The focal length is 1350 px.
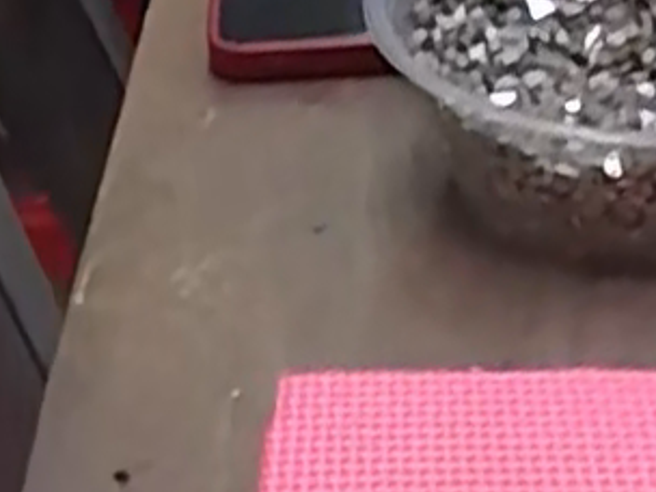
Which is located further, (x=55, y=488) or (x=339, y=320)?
(x=339, y=320)

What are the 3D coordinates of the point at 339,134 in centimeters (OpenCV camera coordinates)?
(0.3, -3.5, 42.5)

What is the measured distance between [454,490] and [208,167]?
16.2 cm

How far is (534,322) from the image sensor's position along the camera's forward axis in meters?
0.360

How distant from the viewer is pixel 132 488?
1.061 feet

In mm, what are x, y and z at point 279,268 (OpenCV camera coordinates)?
(-14, 6, 381)

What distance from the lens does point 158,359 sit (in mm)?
361

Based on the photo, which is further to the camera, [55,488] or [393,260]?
[393,260]

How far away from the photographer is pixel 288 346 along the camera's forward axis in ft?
1.190

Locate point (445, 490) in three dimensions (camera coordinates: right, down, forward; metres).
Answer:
(0.026, 0.054, 0.297)

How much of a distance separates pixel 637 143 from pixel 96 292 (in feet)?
0.495

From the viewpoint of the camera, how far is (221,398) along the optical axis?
13.69 inches

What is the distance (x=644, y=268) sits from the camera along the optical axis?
1.220ft

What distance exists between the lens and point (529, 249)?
0.382 m

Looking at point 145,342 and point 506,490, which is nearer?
point 506,490

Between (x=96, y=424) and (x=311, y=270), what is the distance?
78mm

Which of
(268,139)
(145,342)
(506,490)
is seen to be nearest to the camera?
(506,490)

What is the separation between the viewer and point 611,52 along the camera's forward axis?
0.405 meters

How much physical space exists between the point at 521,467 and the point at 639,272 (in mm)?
91

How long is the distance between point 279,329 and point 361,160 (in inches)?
2.67

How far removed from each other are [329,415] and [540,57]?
130 mm

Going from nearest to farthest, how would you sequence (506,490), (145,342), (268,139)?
(506,490) < (145,342) < (268,139)

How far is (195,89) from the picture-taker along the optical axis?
0.463 meters
